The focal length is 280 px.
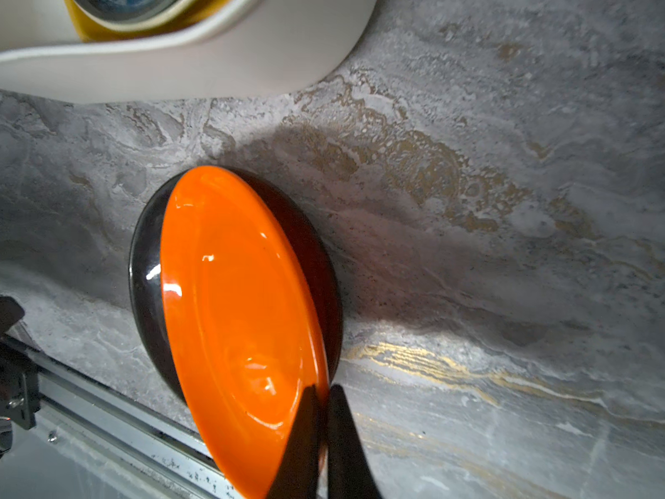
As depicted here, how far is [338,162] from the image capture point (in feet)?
0.474

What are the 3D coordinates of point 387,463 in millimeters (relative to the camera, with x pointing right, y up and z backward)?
(31, -113, -162)

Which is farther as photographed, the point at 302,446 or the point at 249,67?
the point at 249,67

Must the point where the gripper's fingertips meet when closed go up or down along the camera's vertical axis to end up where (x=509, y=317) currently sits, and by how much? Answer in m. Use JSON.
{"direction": "up", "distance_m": 0.020}

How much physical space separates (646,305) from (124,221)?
29.6 cm

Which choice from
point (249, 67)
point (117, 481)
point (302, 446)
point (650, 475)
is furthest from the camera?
point (117, 481)

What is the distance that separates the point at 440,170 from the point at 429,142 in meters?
0.013

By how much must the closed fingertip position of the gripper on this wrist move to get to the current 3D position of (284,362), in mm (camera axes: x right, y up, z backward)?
(-19, -4, -44)

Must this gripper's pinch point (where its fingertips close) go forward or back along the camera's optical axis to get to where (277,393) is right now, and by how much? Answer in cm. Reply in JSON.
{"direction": "forward", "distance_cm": 4.7}

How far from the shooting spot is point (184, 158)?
6.96 inches

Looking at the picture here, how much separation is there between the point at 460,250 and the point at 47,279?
348 millimetres

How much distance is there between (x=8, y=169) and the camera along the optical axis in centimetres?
24.6

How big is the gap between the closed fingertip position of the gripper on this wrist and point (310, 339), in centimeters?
2.7

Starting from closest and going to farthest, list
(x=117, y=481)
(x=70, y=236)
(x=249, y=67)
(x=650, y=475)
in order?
(x=249, y=67) → (x=650, y=475) → (x=70, y=236) → (x=117, y=481)

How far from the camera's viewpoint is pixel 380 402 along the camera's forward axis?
0.517 feet

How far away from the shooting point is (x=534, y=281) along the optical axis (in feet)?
0.409

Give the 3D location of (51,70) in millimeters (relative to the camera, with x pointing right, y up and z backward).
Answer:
(-115, 69, -108)

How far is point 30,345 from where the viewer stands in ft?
0.922

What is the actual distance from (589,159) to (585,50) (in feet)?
0.123

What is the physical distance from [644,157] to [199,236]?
19.4cm

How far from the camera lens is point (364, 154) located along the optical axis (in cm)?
14.0

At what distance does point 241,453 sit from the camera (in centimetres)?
14.0

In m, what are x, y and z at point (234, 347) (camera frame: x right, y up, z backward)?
(-0.055, -0.051, -0.156)

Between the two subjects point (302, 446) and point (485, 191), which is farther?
point (485, 191)

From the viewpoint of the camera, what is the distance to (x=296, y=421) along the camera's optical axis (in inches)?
3.06

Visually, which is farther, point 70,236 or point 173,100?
point 70,236

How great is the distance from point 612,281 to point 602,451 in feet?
0.230
